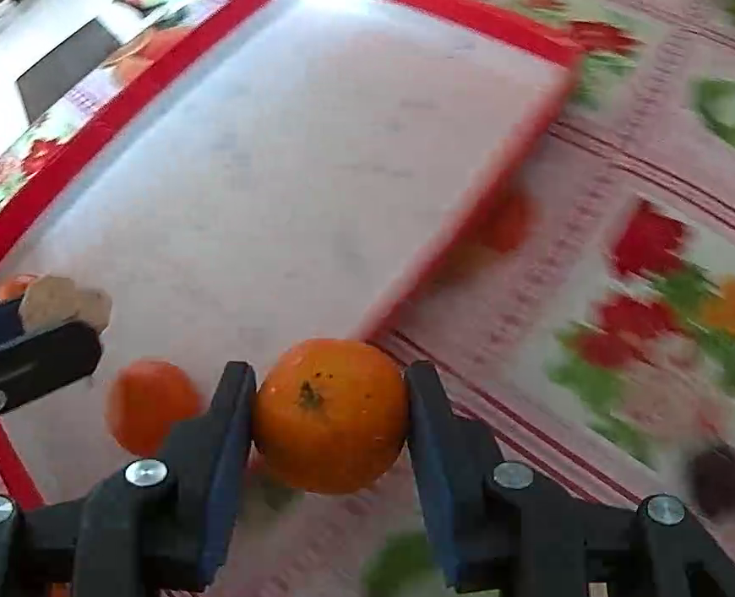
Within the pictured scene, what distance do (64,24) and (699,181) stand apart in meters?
2.857

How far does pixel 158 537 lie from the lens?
68mm

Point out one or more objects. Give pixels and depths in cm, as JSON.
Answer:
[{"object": "flowered tablecloth", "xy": [671, 232], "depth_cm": 18.1}]

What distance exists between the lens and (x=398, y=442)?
0.357 feet

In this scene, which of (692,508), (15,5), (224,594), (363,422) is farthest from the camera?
(15,5)

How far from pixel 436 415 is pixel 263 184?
0.538 feet

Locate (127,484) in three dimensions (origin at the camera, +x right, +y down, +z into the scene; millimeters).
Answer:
(-37, 31, 73)

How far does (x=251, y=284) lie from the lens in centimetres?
20.8

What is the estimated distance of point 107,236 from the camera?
0.238 m

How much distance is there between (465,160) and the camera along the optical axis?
21.3 cm

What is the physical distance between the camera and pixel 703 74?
208 millimetres

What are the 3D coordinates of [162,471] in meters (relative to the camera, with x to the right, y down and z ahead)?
(-0.032, 0.029, 0.076)

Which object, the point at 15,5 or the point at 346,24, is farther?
the point at 15,5

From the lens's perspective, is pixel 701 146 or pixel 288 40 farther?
pixel 288 40

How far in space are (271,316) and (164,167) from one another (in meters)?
0.114

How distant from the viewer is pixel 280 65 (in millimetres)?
269

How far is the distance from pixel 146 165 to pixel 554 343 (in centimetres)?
22.0

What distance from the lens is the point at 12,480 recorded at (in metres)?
0.159
